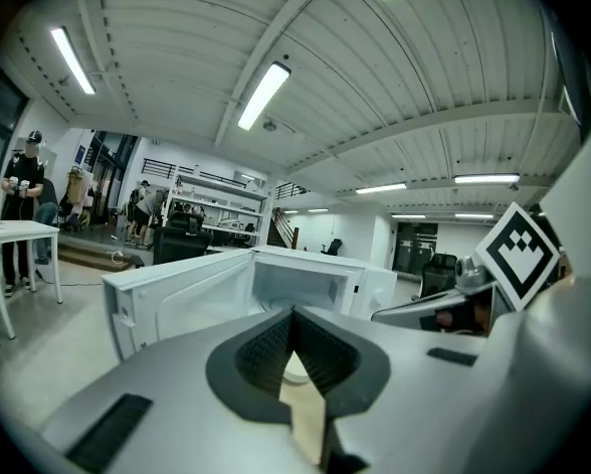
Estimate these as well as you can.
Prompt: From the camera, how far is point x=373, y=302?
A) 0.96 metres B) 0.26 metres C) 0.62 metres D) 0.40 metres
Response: D

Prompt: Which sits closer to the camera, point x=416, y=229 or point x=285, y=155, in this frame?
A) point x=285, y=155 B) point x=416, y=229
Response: A

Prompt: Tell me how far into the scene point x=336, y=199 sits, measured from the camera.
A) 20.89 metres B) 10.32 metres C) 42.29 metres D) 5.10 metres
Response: D

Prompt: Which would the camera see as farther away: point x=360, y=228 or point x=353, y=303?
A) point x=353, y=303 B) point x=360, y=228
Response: B

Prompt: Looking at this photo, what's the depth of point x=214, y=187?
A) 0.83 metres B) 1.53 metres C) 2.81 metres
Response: C

